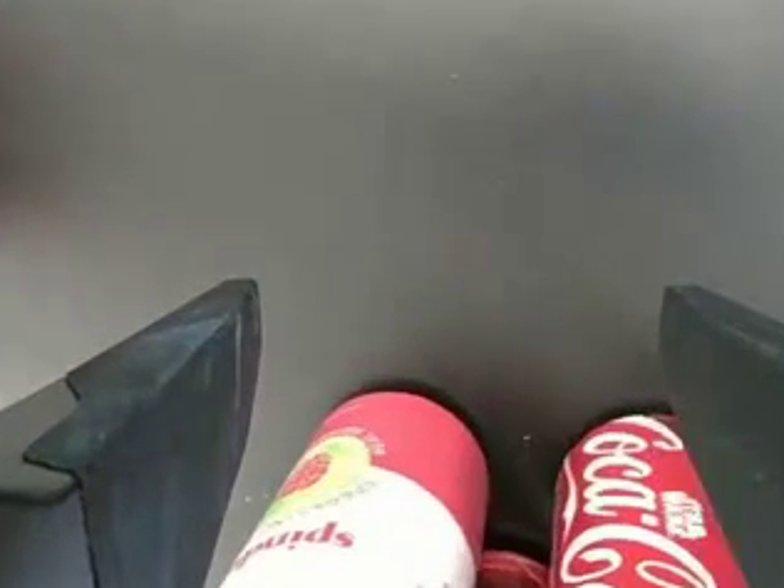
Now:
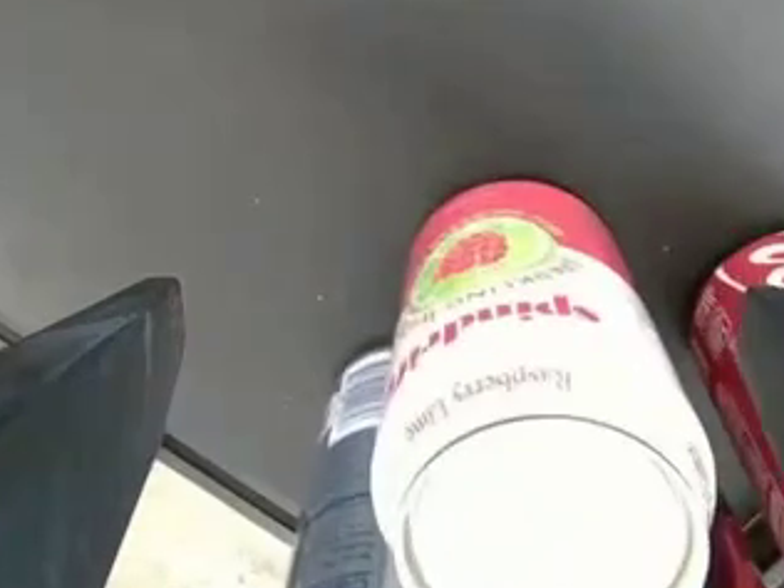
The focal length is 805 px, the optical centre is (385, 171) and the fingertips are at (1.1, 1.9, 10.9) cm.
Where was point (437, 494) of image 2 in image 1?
out of view
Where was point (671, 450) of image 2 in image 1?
out of view
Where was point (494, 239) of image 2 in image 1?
[324, 462]
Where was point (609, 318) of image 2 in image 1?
[361, 542]
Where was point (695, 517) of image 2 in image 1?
out of view
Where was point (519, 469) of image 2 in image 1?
out of view
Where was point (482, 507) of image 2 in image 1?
out of view
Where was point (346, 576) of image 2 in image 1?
out of view
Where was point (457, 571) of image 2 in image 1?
out of view
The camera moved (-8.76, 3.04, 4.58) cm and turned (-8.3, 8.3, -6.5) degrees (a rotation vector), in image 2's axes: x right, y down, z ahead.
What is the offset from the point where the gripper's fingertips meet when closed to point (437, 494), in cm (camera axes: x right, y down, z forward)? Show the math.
In image 1: out of view, so can't triangulate
Depth ~ 14.7 cm
Right of the camera = (x - centre x) * depth / focal length = (437 - 385) * 14.7 / 805 = 0.9 cm
Down from the camera = (y - centre y) * depth / focal length = (494 - 171) * 14.7 / 805 = 5.9 cm
From the fingertips = (right, down, depth) - fingertips = (0.9, 5.9, 14.7) - (1.1, 1.9, 10.9) = (-0.2, 4.0, 3.8) cm
Between the fingers? no
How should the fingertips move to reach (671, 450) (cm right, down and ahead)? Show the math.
In image 1: out of view, so can't triangulate
Depth ~ 14.2 cm
Right of the camera = (x - centre x) * depth / focal length = (671 - 385) * 14.2 / 805 = 5.0 cm
Down from the camera = (y - centre y) * depth / focal length = (450 - 171) * 14.2 / 805 = 4.9 cm
From the fingertips = (right, down, depth) - fingertips = (5.0, 4.9, 14.2) - (1.1, 1.9, 10.9) = (3.9, 3.0, 3.3) cm
Between the fingers? no
